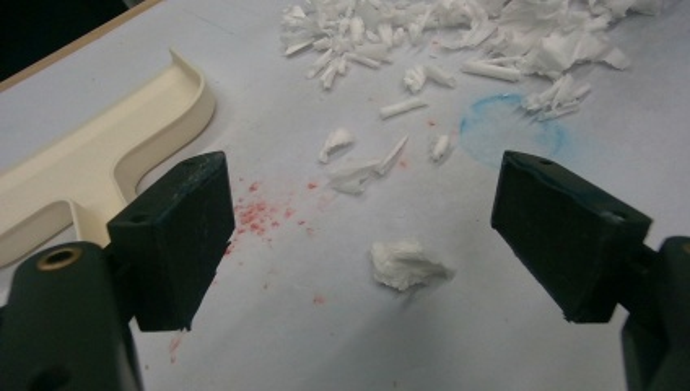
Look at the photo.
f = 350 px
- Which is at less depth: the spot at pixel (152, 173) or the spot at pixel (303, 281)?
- The spot at pixel (303, 281)
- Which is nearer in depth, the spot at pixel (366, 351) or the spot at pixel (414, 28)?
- The spot at pixel (366, 351)
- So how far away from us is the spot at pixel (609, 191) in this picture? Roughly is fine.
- ~14 centimetres
